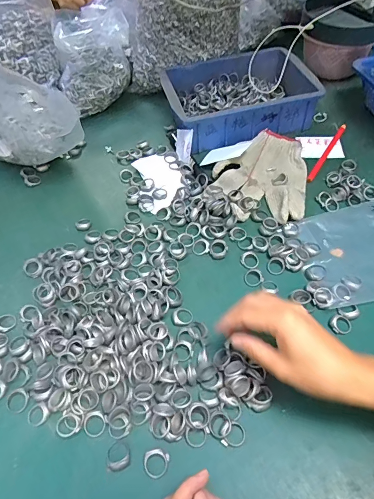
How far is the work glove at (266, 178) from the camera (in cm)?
57.2
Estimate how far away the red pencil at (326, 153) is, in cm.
60.5
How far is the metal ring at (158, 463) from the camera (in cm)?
34.2
